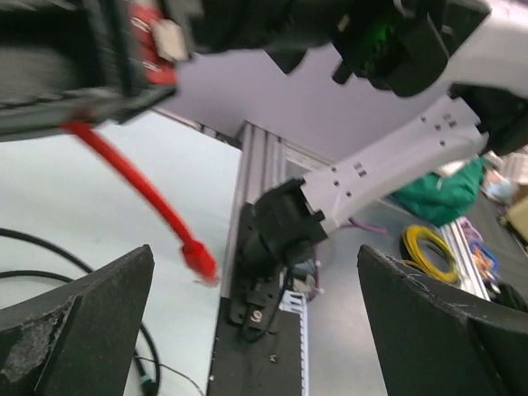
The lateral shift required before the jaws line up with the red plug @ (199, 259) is 0.025 m left.
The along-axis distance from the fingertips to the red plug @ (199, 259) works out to 0.007 m.
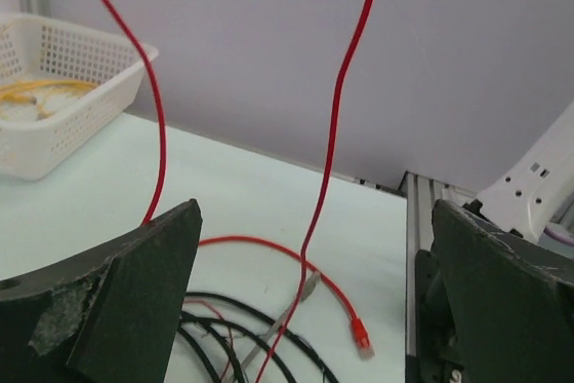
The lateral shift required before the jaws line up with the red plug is 0.045 m right.
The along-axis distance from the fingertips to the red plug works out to 0.046 m.
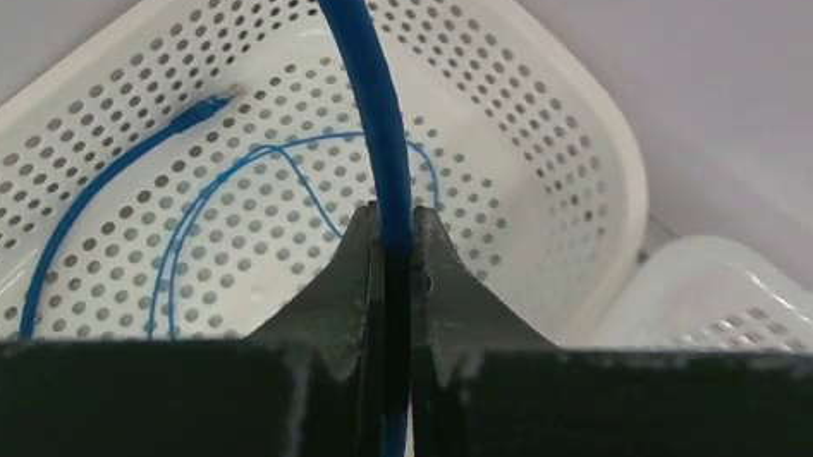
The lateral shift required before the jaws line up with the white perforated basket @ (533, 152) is 0.070 m right.
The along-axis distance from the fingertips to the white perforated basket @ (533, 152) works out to 0.145 m.
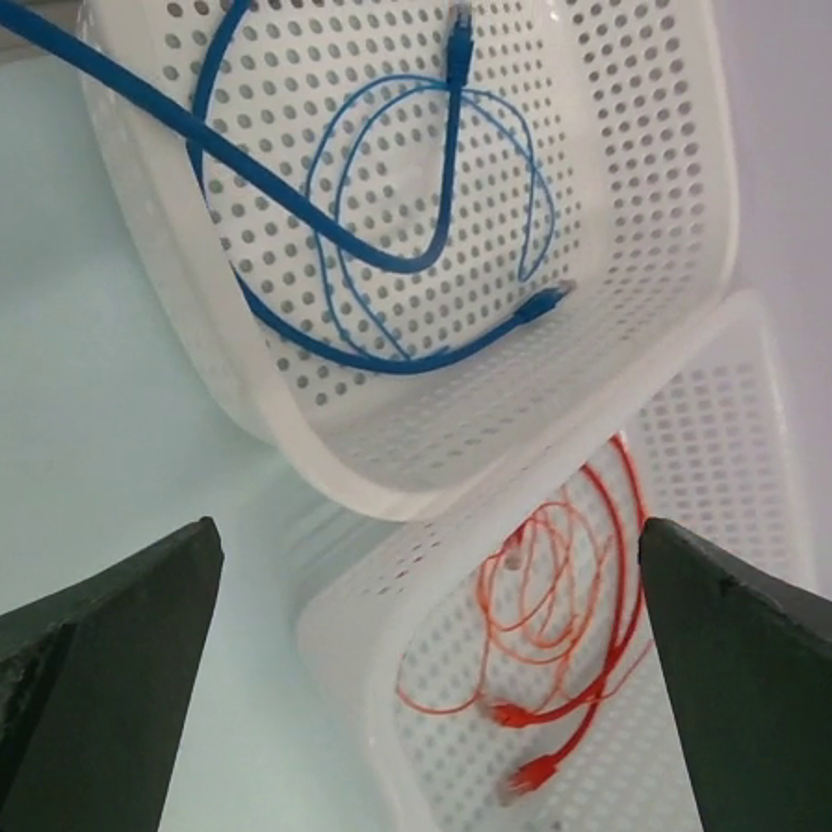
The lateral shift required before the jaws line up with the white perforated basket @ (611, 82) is 0.106 m right.
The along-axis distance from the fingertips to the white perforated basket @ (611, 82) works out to 0.351 m.
